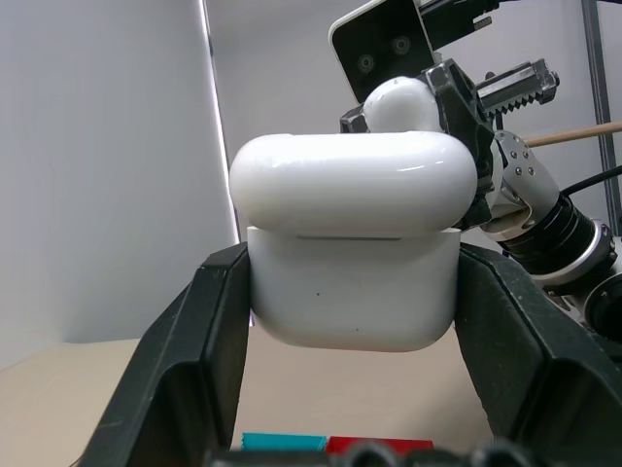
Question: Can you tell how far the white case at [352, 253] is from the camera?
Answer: ~8.7 cm.

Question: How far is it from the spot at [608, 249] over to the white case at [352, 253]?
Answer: ~27.3 cm.

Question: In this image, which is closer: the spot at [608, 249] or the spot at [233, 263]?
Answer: The spot at [233, 263].

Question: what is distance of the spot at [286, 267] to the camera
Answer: ~8.9 cm.

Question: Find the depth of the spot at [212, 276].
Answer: ~7.9 cm.

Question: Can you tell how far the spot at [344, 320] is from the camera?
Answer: ~8.9 cm.

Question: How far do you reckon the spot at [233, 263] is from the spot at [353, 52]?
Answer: ~13.6 cm.

